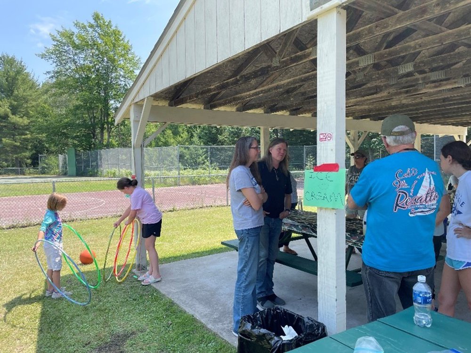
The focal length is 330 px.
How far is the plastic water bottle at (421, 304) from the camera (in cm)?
168.8
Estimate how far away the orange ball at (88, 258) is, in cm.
496.1
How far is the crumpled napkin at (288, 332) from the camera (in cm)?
249.8
